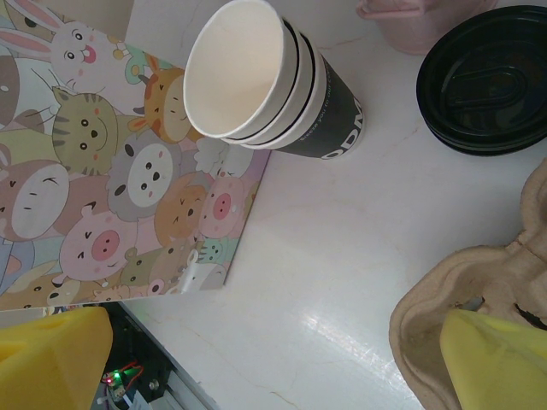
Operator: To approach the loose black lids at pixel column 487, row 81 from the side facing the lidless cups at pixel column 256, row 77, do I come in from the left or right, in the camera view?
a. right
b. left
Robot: b
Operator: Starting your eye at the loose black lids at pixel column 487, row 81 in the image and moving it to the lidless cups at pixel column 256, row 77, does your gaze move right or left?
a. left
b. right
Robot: a
